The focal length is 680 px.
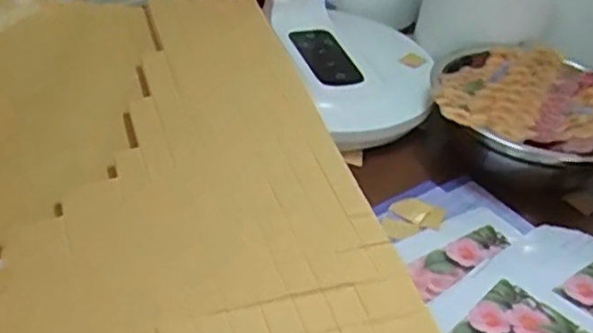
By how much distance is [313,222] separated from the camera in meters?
0.342

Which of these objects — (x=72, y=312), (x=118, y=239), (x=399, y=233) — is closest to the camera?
(x=72, y=312)

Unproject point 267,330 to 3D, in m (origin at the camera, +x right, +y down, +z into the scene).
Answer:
(-0.012, 0.070, 0.288)

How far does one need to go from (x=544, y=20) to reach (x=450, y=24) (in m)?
0.065

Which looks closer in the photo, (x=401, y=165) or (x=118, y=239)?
(x=118, y=239)

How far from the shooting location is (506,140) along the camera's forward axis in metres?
0.386

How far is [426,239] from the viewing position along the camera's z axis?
36.6 cm

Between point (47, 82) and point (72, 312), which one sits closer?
point (72, 312)

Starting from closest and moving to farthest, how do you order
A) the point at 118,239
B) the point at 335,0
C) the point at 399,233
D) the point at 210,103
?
1. the point at 118,239
2. the point at 399,233
3. the point at 210,103
4. the point at 335,0

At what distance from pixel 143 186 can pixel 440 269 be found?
16.1cm

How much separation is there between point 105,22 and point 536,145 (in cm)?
27.2

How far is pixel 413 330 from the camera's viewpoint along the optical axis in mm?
297

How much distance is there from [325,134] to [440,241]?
0.286 feet

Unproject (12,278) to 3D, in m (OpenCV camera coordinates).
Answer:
(-0.128, 0.051, 0.303)

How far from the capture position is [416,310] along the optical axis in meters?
0.304

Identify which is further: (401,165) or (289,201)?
(401,165)

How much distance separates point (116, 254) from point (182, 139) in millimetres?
87

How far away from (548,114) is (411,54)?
116mm

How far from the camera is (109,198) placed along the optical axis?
0.349 meters

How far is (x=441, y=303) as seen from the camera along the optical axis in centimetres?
33.1

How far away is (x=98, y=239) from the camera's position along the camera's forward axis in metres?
0.324

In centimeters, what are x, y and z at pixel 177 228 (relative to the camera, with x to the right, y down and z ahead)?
(-5.8, 3.0, 32.6)

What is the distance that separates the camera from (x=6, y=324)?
0.280m
